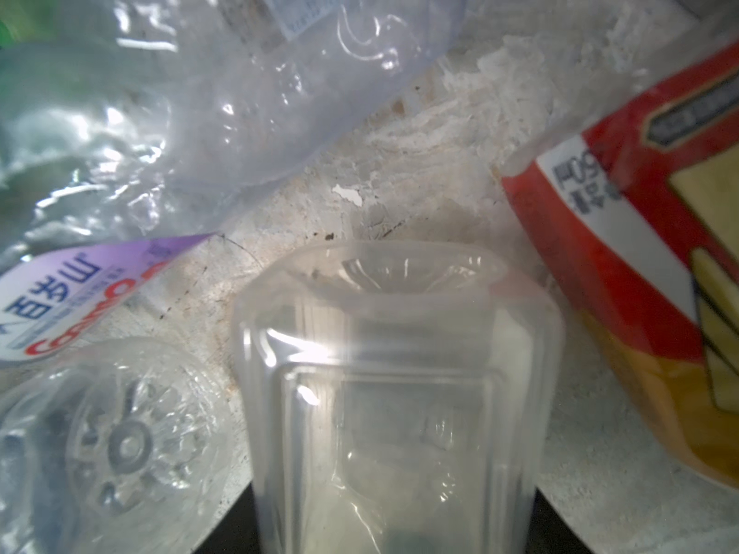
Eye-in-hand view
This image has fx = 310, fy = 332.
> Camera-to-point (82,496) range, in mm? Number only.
78
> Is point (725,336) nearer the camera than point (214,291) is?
yes
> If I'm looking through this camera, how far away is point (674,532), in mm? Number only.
117
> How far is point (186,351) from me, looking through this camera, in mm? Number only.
127
